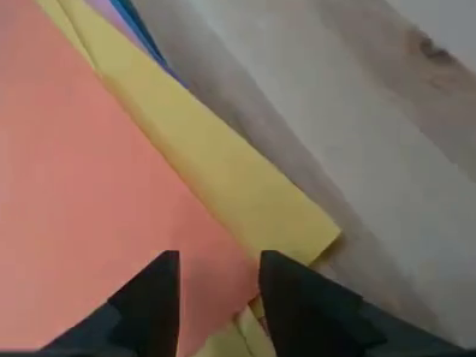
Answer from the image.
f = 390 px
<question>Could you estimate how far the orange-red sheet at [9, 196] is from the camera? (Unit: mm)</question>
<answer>163 mm</answer>
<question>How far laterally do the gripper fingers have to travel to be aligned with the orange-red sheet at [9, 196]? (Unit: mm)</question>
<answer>left by 86 mm</answer>
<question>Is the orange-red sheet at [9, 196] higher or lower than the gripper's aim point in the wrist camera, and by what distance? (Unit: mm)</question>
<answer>up by 3 mm</answer>
